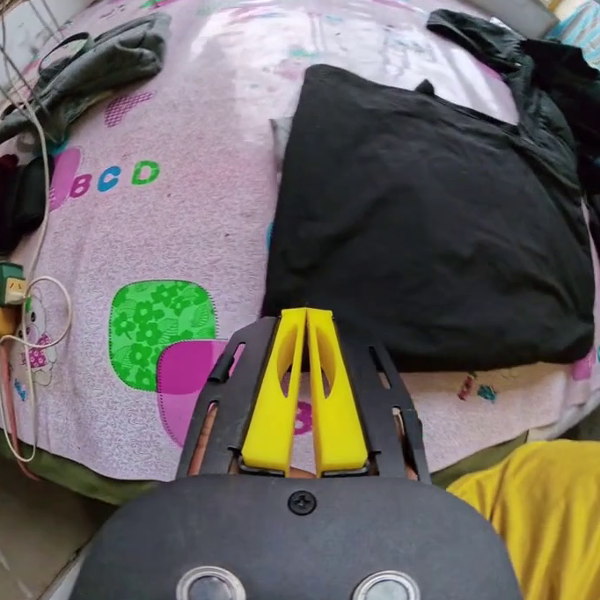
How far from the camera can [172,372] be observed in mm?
230

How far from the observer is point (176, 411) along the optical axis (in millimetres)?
224

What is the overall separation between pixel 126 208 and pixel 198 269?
0.134 metres

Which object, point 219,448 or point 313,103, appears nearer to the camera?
point 219,448

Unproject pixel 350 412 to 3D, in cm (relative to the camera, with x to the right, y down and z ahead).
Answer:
(1.6, 3.6, 7.3)

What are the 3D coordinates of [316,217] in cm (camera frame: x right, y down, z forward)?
(1.6, -7.9, 22.8)

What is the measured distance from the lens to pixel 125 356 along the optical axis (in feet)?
0.741

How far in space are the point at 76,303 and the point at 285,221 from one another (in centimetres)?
26.9

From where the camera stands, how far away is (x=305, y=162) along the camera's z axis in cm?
23.3

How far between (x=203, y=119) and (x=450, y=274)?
0.373 meters

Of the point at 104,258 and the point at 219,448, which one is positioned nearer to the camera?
the point at 219,448

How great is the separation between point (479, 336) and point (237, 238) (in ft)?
0.954

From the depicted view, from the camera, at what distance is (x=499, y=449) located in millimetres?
240

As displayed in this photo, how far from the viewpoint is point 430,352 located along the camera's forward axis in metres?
0.227

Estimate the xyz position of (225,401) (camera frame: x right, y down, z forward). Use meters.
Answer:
(-0.024, 0.033, 0.074)

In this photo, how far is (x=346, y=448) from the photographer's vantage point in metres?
0.062

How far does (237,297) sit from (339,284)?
10.4cm

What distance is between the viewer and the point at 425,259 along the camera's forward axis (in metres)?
0.234

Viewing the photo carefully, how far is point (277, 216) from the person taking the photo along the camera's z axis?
0.743ft

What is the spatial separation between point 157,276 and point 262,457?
246mm

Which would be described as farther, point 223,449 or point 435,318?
point 435,318
